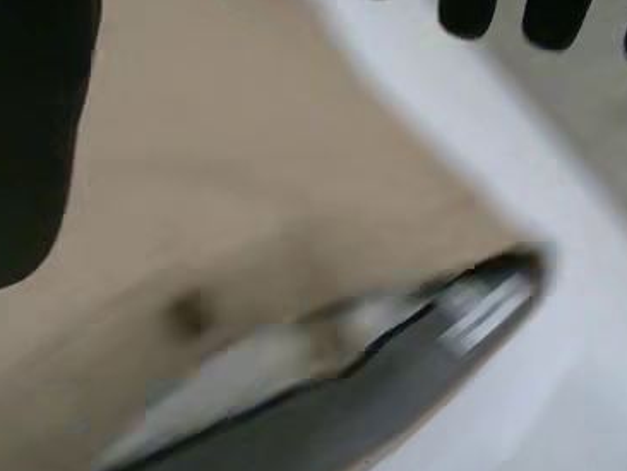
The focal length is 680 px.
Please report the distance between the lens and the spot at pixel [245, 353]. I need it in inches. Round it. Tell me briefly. 12 in, roughly.
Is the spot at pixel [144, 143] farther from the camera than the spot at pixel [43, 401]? yes
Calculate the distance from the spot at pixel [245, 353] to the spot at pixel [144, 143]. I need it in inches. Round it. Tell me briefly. About 5 in, straight-line.
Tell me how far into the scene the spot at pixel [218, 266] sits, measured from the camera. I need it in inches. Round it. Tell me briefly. 13 in from the camera.
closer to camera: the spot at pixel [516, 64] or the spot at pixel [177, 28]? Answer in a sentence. It looks like the spot at pixel [177, 28] is nearer.
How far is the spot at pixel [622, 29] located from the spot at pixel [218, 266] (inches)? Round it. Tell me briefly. Close to 19 in.
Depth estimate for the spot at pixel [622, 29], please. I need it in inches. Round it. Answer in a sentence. It's roughly 24 in from the lens.
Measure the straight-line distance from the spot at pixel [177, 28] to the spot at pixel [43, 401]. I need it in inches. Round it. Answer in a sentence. That's roughly 10 in.
